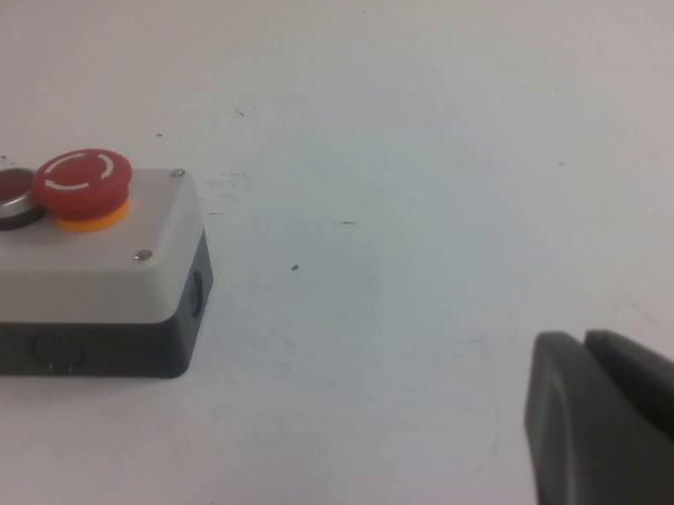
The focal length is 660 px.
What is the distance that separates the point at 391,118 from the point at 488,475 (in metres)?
0.282

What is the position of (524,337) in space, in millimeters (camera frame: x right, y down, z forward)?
(85, 39, 301)

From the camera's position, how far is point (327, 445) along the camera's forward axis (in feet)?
0.856

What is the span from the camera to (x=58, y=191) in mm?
252

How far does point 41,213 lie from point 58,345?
0.184 feet

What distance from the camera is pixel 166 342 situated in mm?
276

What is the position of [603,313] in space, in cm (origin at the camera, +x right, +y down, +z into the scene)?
(12.4, 2.9, 31.1)

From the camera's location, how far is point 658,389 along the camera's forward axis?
8.5 cm

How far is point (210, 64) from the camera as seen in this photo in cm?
54.7

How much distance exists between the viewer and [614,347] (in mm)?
101

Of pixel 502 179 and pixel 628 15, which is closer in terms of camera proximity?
pixel 502 179

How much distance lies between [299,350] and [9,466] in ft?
0.413

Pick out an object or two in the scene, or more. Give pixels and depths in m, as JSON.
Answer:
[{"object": "mushroom stop button", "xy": [85, 184], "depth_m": 0.253}, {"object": "dark red flat button", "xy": [8, 196], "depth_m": 0.262}, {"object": "box", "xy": [85, 275], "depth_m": 0.251}]

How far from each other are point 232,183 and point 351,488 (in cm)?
22.1

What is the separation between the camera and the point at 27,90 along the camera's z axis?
1.714ft

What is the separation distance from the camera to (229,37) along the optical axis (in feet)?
1.941

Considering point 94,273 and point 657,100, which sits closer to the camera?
point 94,273

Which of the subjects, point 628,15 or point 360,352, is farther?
point 628,15
